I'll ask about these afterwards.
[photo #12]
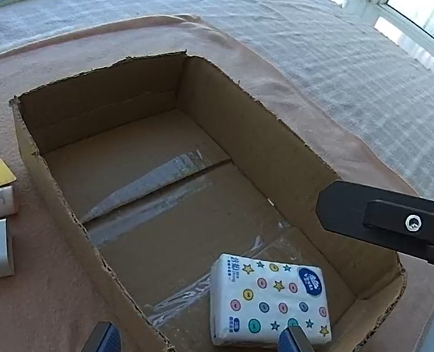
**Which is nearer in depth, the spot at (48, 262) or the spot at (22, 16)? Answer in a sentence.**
In this photo, of the spot at (48, 262) and the spot at (22, 16), the one closer to the camera is the spot at (48, 262).

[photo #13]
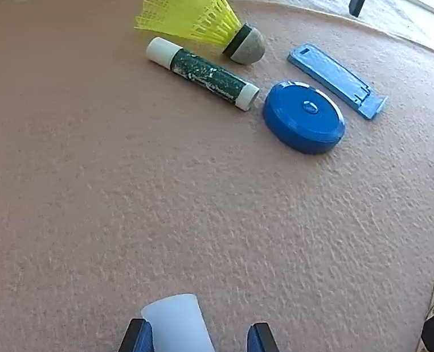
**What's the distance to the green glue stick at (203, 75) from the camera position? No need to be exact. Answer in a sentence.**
Seen from the camera, the green glue stick at (203, 75) lies at a depth of 19 centimeters.

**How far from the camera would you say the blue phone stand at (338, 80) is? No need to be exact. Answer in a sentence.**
The blue phone stand at (338, 80) has a depth from the camera of 24 centimeters.

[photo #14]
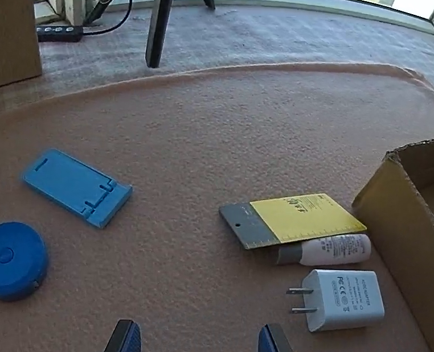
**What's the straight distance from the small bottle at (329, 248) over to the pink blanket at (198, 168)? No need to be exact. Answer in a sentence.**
Between the small bottle at (329, 248) and the pink blanket at (198, 168), the distance is 11 centimeters.

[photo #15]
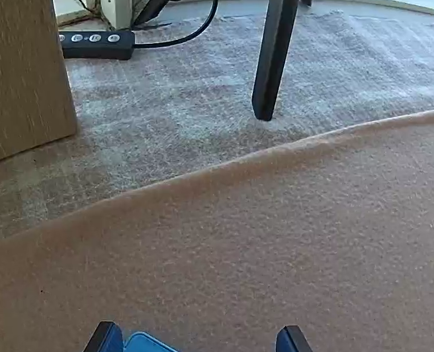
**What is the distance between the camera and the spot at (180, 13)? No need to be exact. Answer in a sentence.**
In this image, the depth of the spot at (180, 13) is roughly 28 centimeters.

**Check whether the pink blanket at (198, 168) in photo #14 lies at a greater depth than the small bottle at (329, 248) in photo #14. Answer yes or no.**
Yes.

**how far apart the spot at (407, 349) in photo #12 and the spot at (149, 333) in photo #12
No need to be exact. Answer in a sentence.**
Measured point to point, the spot at (407, 349) in photo #12 and the spot at (149, 333) in photo #12 are 23 centimeters apart.

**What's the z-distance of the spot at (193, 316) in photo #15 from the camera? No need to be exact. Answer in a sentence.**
The spot at (193, 316) in photo #15 lies at roughly 14 centimeters from the camera.

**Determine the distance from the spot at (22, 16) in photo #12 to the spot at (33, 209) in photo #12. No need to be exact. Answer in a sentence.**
Between the spot at (22, 16) in photo #12 and the spot at (33, 209) in photo #12, the distance is 37 centimeters.

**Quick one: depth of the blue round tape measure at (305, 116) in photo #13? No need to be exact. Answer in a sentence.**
Relative to the camera, the blue round tape measure at (305, 116) in photo #13 sits at a depth of 19 centimeters.

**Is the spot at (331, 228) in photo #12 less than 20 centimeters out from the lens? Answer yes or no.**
Yes.

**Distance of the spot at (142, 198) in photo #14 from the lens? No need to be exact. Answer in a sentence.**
The camera sees the spot at (142, 198) in photo #14 at a depth of 24 centimeters.

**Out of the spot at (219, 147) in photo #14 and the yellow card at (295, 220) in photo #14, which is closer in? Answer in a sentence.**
Comparing the spot at (219, 147) in photo #14 with the yellow card at (295, 220) in photo #14, the nearer to the camera is the yellow card at (295, 220) in photo #14.

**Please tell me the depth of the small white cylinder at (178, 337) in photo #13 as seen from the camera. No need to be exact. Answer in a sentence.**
Measured from the camera, the small white cylinder at (178, 337) in photo #13 is 11 centimeters away.

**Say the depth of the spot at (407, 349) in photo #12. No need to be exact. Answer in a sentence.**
The z-distance from the camera to the spot at (407, 349) in photo #12 is 24 centimeters.

